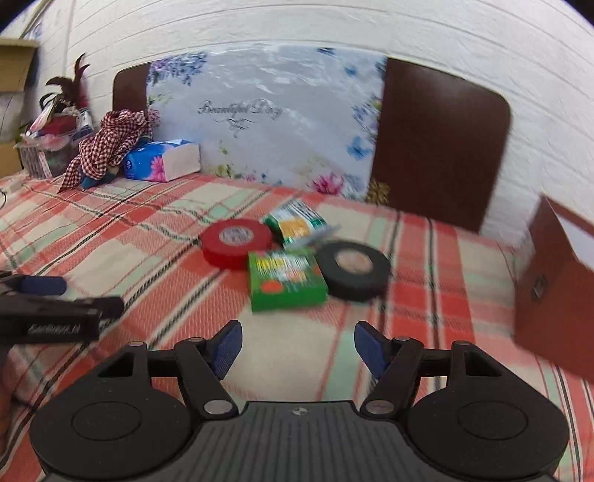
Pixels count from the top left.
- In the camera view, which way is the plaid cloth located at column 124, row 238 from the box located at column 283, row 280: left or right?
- Left.
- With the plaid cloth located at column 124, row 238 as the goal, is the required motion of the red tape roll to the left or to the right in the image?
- Left.
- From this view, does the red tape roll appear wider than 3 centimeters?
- Yes.
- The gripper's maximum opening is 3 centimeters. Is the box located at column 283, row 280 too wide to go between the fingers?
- Yes.
